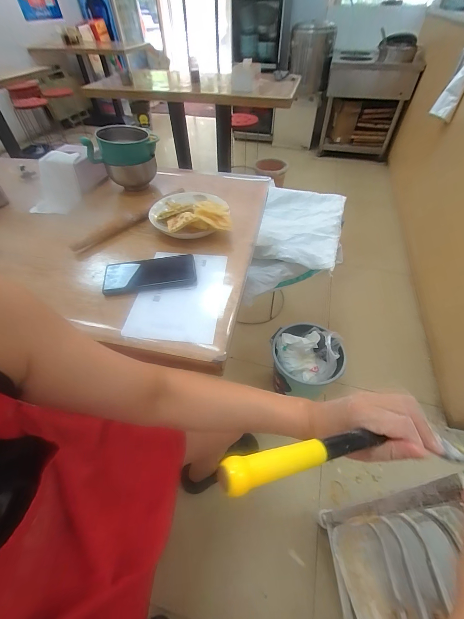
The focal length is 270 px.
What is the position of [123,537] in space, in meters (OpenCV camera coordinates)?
(-0.175, 0.367, 0.434)

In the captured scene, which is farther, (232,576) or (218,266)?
(232,576)

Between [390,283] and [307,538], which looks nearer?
[307,538]

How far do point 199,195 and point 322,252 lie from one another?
0.443 m

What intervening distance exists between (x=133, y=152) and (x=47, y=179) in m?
0.209

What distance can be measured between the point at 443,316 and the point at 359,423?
1.244 meters

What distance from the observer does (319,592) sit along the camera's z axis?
0.722 m

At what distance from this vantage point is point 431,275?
134.0 cm

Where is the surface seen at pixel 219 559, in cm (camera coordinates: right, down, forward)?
(-3.7, 75.6, 81.3)

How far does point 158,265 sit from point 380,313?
1.340m

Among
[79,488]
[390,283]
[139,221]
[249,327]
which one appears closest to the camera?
[79,488]

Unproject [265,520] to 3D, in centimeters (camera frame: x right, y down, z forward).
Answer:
(10.8, 67.1, 85.5)

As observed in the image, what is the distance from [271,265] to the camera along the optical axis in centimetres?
90.1

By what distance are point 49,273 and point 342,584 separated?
0.928 metres

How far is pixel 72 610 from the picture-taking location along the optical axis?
36.4 cm

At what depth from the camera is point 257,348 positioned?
1.353 meters

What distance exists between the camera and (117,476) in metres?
0.446

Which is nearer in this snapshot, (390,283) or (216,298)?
(216,298)

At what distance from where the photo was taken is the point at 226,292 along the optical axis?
1.564ft

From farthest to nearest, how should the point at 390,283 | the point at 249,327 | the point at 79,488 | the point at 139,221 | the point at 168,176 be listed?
the point at 390,283
the point at 249,327
the point at 168,176
the point at 139,221
the point at 79,488

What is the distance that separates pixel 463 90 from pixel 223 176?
59.88 inches

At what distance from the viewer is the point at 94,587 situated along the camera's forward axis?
0.387 metres

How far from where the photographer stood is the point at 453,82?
1.353m
